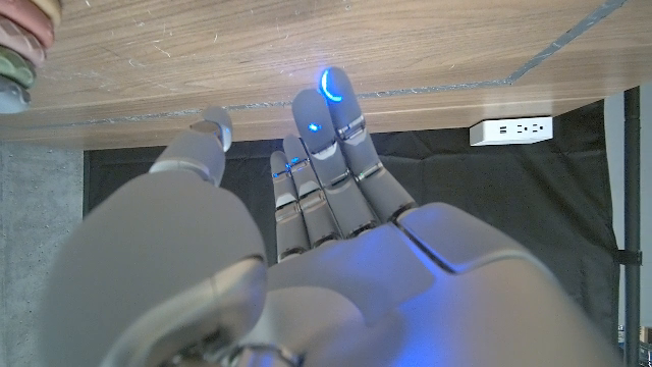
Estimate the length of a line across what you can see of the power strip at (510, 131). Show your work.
Physical span ≈ 5.3 cm
Opposite edges: (510, 119), (512, 144)
Span in pixels = √((512 − 510)² + (144 − 119)²) = 25 px
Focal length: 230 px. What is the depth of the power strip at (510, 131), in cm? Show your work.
Depth = focal length × physical span ÷ span in pixels = 230 × 5.3 ÷ 25 = 48.8 cm
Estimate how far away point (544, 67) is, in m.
0.294
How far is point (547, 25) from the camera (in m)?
0.219
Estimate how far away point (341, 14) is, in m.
0.201
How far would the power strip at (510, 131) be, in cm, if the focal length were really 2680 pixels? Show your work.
Depth = focal length × physical span ÷ span in pixels = 2680 × 5.3 ÷ 25 = 568.2 cm
